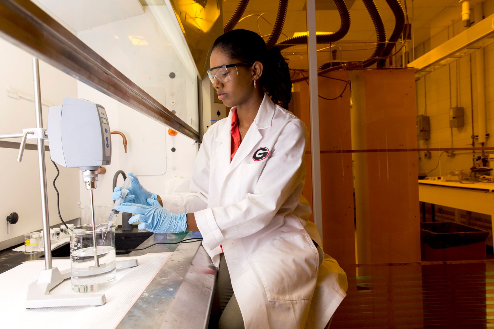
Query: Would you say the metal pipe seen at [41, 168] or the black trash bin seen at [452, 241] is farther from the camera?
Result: The black trash bin.
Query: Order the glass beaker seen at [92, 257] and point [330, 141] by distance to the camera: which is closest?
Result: The glass beaker seen at [92, 257].
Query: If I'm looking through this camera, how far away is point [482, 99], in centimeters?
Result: Approximately 228.8 cm.
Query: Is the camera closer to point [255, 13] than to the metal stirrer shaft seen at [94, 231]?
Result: No.
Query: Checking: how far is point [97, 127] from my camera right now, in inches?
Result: Approximately 37.8 in.
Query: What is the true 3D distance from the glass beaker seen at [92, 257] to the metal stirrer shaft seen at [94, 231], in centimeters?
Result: Approximately 7.4 cm.
